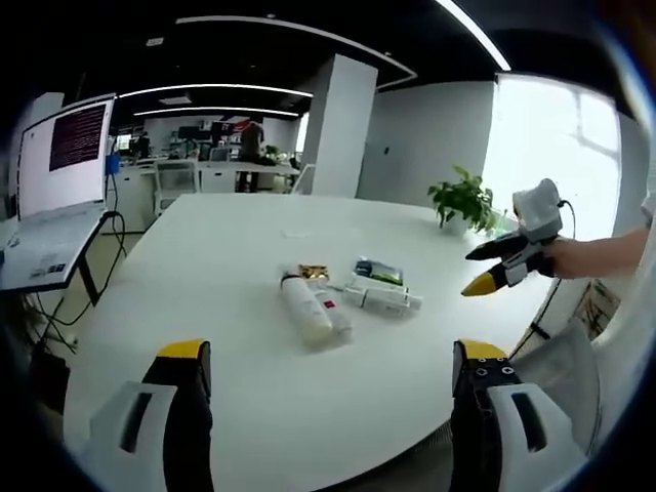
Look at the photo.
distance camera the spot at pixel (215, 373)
204 millimetres.
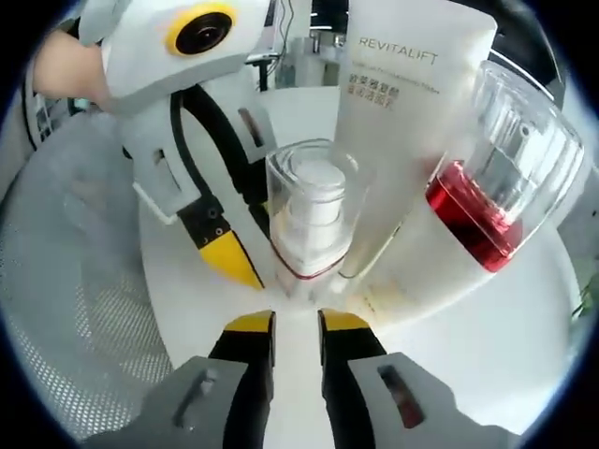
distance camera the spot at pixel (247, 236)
185 millimetres.
